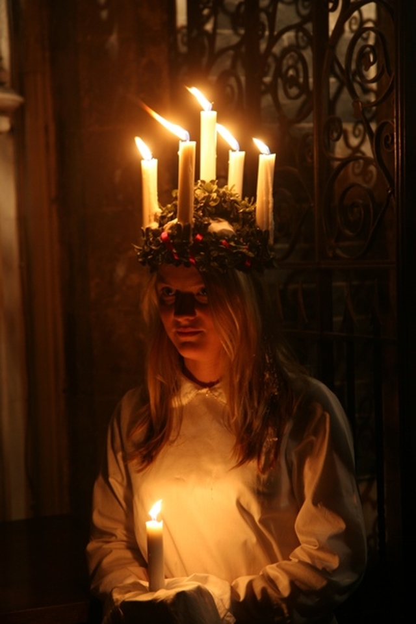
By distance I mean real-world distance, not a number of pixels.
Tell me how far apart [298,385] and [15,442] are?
1.82 m

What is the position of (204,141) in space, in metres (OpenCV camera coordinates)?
(-0.01, -0.45, 2.47)

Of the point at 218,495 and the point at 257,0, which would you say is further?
the point at 257,0

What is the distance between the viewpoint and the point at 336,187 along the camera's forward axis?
3.99 metres

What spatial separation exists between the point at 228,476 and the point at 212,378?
295mm

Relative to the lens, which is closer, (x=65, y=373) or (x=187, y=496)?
(x=187, y=496)

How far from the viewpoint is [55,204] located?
3.81 metres

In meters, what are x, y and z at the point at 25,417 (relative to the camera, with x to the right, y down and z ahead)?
(-0.77, 0.44, 3.89)

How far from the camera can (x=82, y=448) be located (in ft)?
12.2

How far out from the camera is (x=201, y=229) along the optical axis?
2387 mm

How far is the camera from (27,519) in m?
3.45

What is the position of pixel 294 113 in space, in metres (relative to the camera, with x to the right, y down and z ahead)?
(0.37, -0.85, 3.99)

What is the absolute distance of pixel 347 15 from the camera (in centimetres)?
291

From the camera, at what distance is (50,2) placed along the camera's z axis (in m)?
3.74

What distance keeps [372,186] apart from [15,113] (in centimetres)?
154

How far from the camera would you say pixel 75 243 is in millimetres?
3680

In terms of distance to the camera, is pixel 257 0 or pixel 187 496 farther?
pixel 257 0

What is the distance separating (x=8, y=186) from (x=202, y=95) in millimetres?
1583

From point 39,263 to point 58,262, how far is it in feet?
0.26

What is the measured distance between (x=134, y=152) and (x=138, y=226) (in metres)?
0.28

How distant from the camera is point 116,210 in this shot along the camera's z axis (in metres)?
3.58
